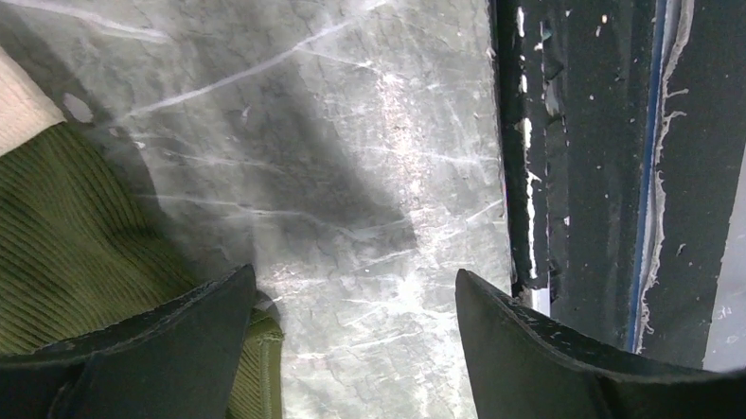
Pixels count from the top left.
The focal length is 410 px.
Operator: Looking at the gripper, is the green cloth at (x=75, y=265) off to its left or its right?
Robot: Left.
